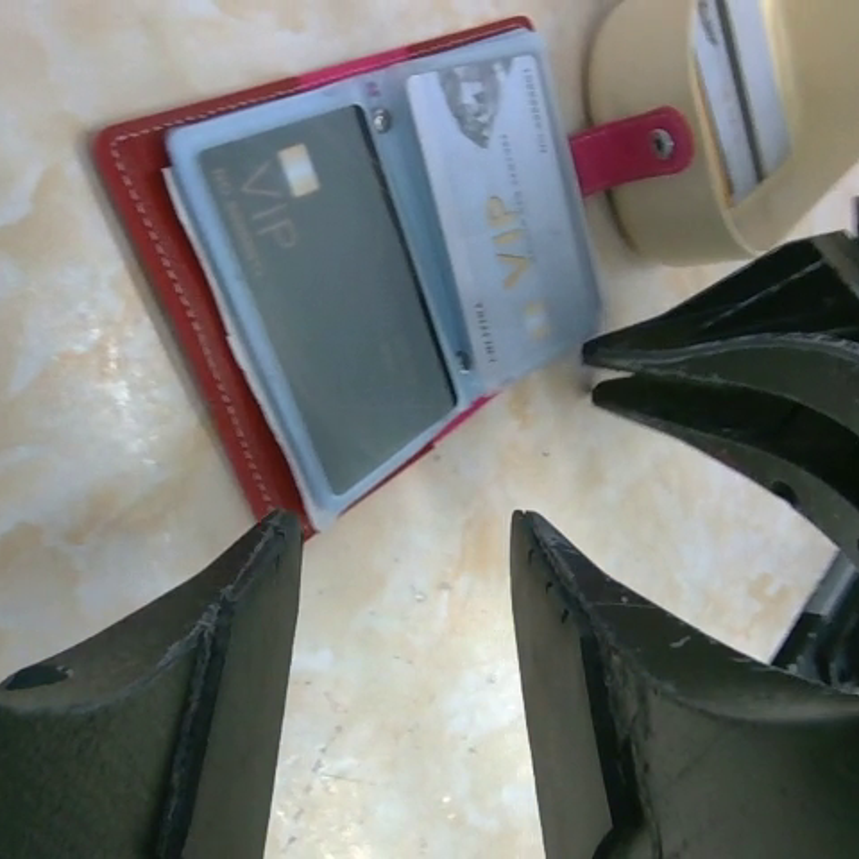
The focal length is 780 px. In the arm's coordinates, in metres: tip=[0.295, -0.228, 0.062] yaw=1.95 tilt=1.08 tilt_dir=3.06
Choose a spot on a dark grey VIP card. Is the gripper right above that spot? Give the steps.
Dark grey VIP card: at (292, 179)
Going straight down, the gripper lands at: (265, 515)
Error right in the picture: about -0.003 m
Error up in the picture: about 0.079 m
Picture right, in the arm's axes = (cos(yaw), sin(yaw)) = (cos(1.95), sin(1.95)) = (-0.370, 0.929)
Picture up, in the arm's axes = (-sin(yaw), cos(yaw)) = (-0.929, -0.370)
Move = error right * picture right + error up * picture up = -0.003 * (-0.370, 0.929) + 0.079 * (-0.929, -0.370) = (-0.072, -0.032) m
New position = tip + move = (0.295, -0.228) + (-0.072, -0.032) = (0.223, -0.260) m
Length of the move = sqrt((-0.072)^2 + (-0.032)^2) = 0.079 m
Lined up (within 0.02 m)? 0.079 >= 0.02, so no
